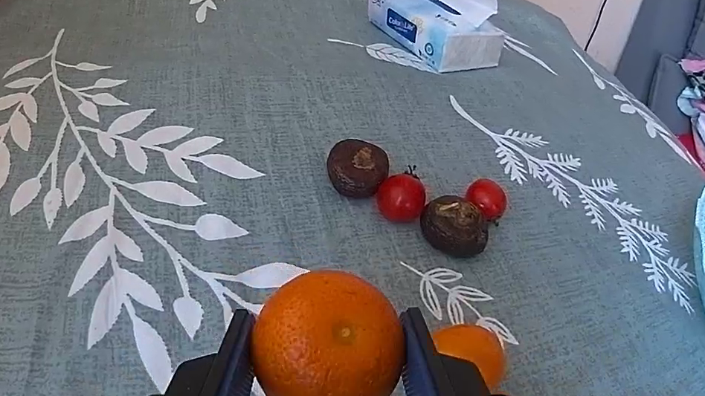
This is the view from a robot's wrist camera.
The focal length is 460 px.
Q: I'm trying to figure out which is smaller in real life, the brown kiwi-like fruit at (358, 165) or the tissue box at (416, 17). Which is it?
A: the brown kiwi-like fruit
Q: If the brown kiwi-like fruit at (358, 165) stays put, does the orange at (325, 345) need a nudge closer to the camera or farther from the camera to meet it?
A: farther
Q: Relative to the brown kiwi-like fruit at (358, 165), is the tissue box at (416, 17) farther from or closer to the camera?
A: farther
